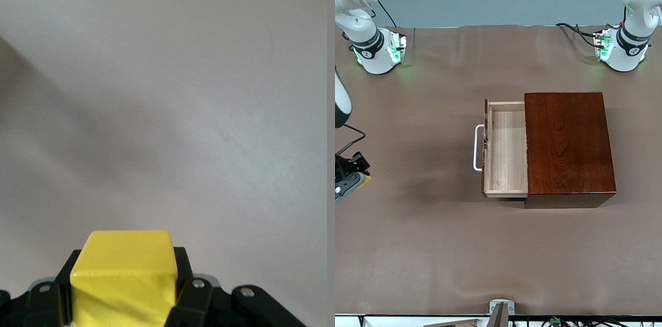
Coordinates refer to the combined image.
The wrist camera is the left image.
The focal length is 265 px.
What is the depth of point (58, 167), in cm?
40.7
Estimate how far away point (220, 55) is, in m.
0.355
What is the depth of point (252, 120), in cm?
36.5
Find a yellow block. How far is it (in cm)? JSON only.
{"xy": [123, 276], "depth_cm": 12.1}
